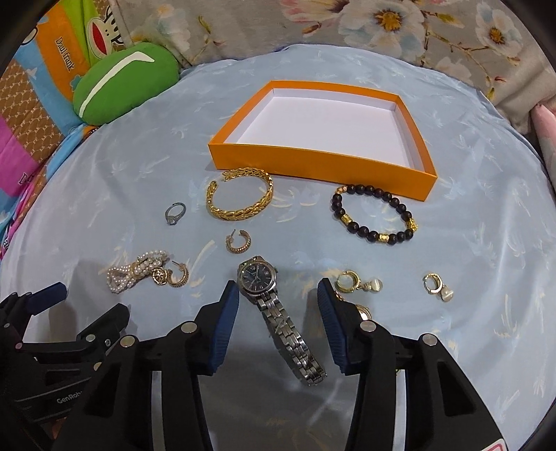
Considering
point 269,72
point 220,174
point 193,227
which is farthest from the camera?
point 269,72

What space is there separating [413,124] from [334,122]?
10.2cm

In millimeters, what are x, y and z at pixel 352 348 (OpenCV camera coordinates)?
(26, 40, 65)

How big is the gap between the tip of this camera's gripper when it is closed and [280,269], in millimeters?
18

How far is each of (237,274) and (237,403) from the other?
8.5 centimetres

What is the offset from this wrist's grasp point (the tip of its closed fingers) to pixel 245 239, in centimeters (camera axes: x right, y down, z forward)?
(-2.6, -3.2, 2.7)

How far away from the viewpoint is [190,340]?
68 millimetres

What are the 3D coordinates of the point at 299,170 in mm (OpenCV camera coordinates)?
(17, -55, 183)

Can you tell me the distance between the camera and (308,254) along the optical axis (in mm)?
146

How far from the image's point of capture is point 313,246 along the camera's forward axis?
149 millimetres

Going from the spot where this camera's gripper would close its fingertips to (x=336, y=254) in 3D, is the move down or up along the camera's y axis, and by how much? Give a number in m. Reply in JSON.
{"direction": "up", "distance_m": 0.022}

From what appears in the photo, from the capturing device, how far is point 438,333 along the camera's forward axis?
0.335ft

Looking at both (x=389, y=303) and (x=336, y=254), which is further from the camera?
(x=336, y=254)

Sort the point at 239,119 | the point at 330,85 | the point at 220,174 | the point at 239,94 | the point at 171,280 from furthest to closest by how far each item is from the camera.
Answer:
the point at 239,94, the point at 330,85, the point at 239,119, the point at 220,174, the point at 171,280

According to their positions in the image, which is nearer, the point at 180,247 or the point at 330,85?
the point at 180,247

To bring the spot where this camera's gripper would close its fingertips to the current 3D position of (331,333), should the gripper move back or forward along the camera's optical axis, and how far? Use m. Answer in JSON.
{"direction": "back", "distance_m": 0.047}

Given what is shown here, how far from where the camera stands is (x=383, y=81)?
318 millimetres

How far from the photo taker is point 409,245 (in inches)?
5.60

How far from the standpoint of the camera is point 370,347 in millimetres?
64

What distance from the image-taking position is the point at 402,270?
13.2 cm

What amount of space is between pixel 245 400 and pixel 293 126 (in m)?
0.275

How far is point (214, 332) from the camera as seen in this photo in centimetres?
7.5

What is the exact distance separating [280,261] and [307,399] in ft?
0.299

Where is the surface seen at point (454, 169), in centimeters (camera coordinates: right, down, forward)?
(20.9, -7.6, 18.6)

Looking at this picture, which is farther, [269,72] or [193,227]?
[269,72]

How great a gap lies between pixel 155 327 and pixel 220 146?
6.35 inches

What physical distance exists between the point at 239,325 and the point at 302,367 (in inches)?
1.82
